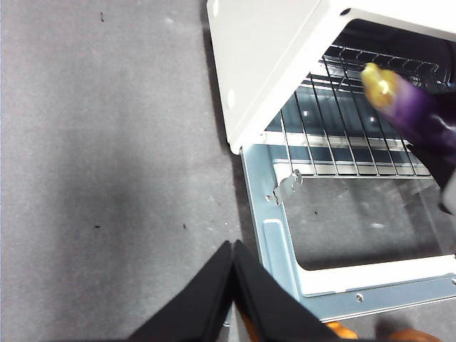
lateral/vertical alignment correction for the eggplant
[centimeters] Adjust 15.3cm to the right and 2.0cm up.
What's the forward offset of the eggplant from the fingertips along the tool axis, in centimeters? 16.1cm in the pointing direction.
